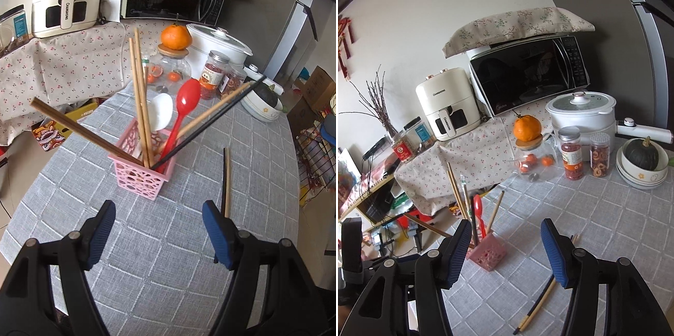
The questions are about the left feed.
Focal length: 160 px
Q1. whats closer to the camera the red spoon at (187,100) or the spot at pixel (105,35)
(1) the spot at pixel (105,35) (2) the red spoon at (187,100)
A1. (2) the red spoon at (187,100)

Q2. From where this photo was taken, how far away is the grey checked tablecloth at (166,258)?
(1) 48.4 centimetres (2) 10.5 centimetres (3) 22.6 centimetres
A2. (3) 22.6 centimetres

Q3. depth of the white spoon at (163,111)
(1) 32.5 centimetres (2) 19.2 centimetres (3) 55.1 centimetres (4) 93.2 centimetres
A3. (2) 19.2 centimetres

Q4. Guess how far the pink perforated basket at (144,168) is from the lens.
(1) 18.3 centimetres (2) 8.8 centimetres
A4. (1) 18.3 centimetres

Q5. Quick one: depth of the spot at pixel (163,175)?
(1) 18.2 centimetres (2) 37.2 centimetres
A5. (1) 18.2 centimetres

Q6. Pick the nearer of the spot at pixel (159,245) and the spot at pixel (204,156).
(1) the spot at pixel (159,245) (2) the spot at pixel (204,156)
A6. (1) the spot at pixel (159,245)

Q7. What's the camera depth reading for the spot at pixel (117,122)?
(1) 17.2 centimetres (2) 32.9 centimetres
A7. (2) 32.9 centimetres

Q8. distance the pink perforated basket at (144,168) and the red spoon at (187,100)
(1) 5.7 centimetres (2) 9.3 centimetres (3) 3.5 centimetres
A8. (2) 9.3 centimetres

